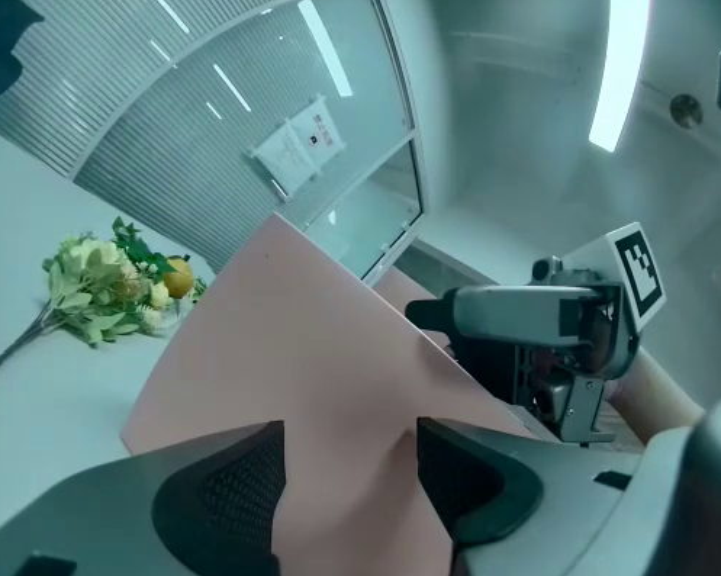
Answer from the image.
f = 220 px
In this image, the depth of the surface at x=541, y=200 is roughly 6.6 ft.
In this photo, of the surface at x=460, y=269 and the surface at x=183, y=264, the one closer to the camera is the surface at x=183, y=264.
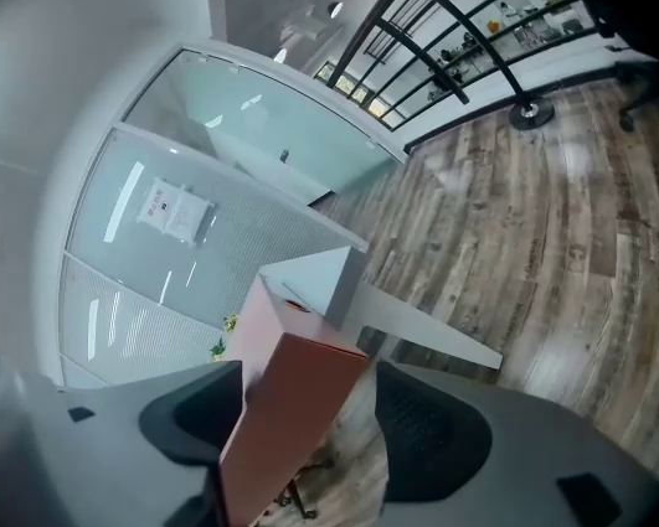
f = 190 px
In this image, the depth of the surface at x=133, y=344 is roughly 3.1 ft.
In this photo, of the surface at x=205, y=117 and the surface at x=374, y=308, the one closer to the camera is the surface at x=374, y=308.
